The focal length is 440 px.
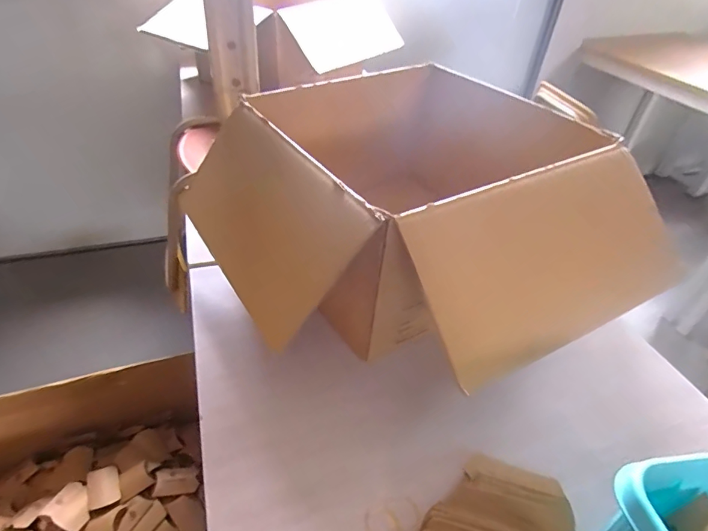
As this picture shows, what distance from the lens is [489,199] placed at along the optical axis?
0.480 meters

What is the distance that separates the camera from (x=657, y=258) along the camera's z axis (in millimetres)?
540

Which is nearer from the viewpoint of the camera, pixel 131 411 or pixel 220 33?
pixel 220 33

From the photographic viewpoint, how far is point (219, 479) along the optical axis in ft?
1.448

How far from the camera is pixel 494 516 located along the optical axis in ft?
1.336

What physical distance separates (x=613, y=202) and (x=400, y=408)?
1.127ft

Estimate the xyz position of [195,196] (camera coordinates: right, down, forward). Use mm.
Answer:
(-259, -111, 700)

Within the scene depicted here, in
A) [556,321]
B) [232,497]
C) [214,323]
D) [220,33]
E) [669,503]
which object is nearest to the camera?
[669,503]

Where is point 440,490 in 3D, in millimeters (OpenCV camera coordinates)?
(87, 232, 454)

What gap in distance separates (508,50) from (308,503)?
6.608ft

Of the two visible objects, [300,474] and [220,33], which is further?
[220,33]

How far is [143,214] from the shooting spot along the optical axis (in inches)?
69.07

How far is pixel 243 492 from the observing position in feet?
1.427

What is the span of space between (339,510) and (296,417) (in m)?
0.119

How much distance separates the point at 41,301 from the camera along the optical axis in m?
1.871

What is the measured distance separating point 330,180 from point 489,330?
22.8 cm

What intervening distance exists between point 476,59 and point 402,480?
1.964 metres

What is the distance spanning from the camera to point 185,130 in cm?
109.0

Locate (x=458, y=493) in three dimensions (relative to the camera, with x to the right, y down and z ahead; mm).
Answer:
(98, 220, 426)

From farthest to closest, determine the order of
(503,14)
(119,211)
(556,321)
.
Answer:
(503,14)
(119,211)
(556,321)

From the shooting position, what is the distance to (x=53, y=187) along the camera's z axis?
1.549m

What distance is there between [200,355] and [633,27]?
2522mm

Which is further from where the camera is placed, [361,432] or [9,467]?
[9,467]
